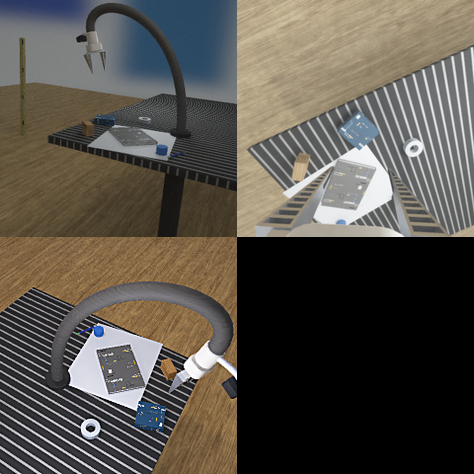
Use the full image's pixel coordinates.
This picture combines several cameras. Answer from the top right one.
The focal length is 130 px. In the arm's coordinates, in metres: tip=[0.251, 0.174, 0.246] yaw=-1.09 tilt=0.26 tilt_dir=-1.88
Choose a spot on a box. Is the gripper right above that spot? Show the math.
Box: at (358, 130)
Spot straight below the gripper: (351, 114)
Offset right in the picture ≈ 0.016 m
Offset up in the picture ≈ -0.040 m
Picture right, in the arm's axes = (cos(yaw), sin(yaw)) = (cos(-1.09), sin(-1.09)) = (0.462, -0.887)
Picture up, in the arm's axes = (-sin(yaw), cos(yaw)) = (0.887, 0.462)
Move = offset right × picture right + offset up × picture up = 0.016 × (0.462, -0.887) + (-0.040) × (0.887, 0.462) = (-0.028, -0.033) m
Target = tip + move = (0.251, 0.174) + (-0.028, -0.033) = (0.223, 0.141) m
Distance to move = √((-0.028)² + (-0.033)²) = 0.043 m
Lined up (within 0.02 m)? 0.043 ≥ 0.02, so no
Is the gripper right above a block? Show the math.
Block: at (300, 167)
Spot straight below the gripper: (351, 114)
Offset right in the picture ≈ -0.149 m
Offset up in the picture ≈ -0.137 m
Picture right, in the arm's axes = (cos(yaw), sin(yaw)) = (cos(-1.09), sin(-1.09)) = (0.462, -0.887)
Picture up, in the arm's axes = (-sin(yaw), cos(yaw)) = (0.887, 0.462)
Move = offset right × picture right + offset up × picture up = -0.149 × (0.462, -0.887) + (-0.137) × (0.887, 0.462) = (-0.190, 0.069) m
Target = tip + move = (0.251, 0.174) + (-0.190, 0.069) = (0.061, 0.243) m
Distance to move = √((-0.190)² + 0.069²) = 0.202 m
Lined up (within 0.02 m)? 0.202 ≥ 0.02, so no
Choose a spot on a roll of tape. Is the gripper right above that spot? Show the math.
Roll of tape: at (414, 150)
Spot straight below the gripper: (351, 114)
Offset right in the picture ≈ 0.214 m
Offset up in the picture ≈ -0.140 m
Picture right, in the arm's axes = (cos(yaw), sin(yaw)) = (cos(-1.09), sin(-1.09)) = (0.462, -0.887)
Picture up, in the arm's axes = (-sin(yaw), cos(yaw)) = (0.887, 0.462)
Move = offset right × picture right + offset up × picture up = 0.214 × (0.462, -0.887) + (-0.140) × (0.887, 0.462) = (-0.025, -0.254) m
Target = tip + move = (0.251, 0.174) + (-0.025, -0.254) = (0.226, -0.080) m
Distance to move = √((-0.025)² + (-0.254)²) = 0.255 m
Lined up (within 0.02 m)? 0.255 ≥ 0.02, so no
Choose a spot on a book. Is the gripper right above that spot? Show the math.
Book: at (347, 184)
Spot straight below the gripper: (351, 114)
Offset right in the picture ≈ -0.021 m
Offset up in the picture ≈ -0.256 m
Picture right, in the arm's axes = (cos(yaw), sin(yaw)) = (cos(-1.09), sin(-1.09)) = (0.462, -0.887)
Picture up, in the arm's axes = (-sin(yaw), cos(yaw)) = (0.887, 0.462)
Move = offset right × picture right + offset up × picture up = -0.021 × (0.462, -0.887) + (-0.256) × (0.887, 0.462) = (-0.237, -0.100) m
Target = tip + move = (0.251, 0.174) + (-0.237, -0.100) = (0.014, 0.074) m
Distance to move = √((-0.237)² + (-0.100)²) = 0.257 m
Lined up (within 0.02 m)? 0.257 ≥ 0.02, so no
